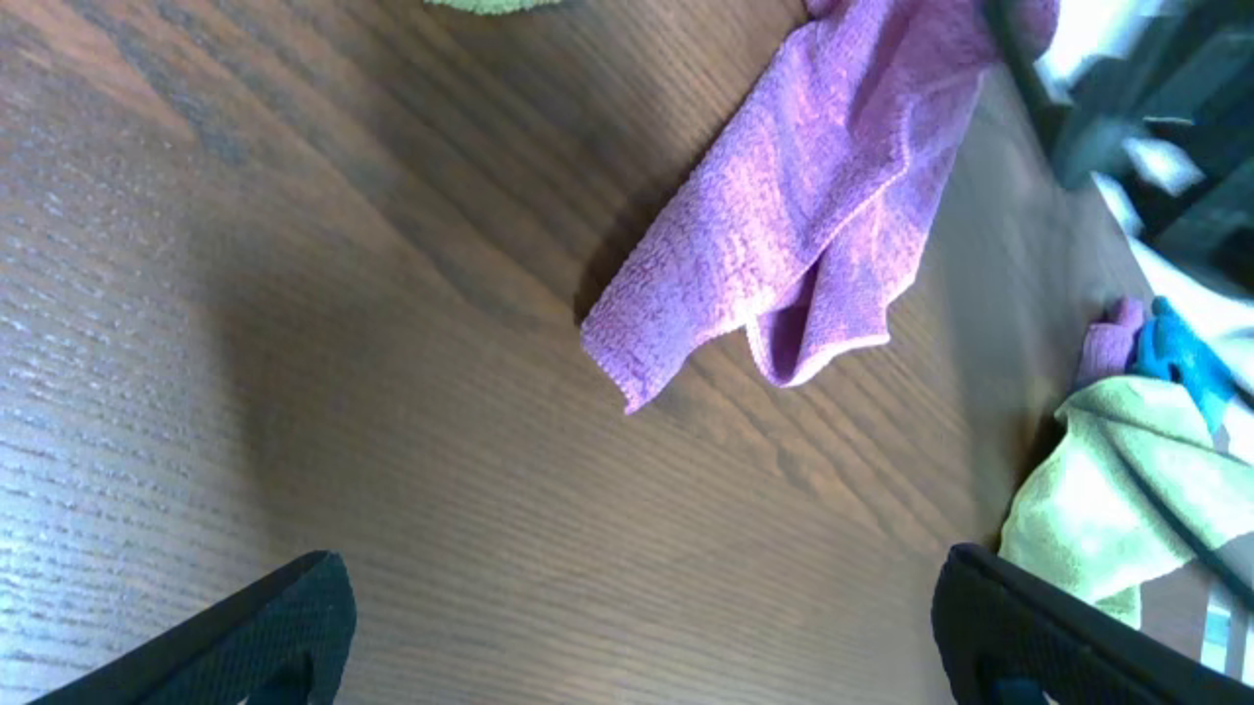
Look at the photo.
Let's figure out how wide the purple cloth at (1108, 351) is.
0.04 m
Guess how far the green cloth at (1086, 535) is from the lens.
0.44 m
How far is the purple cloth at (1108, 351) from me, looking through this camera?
0.50 m
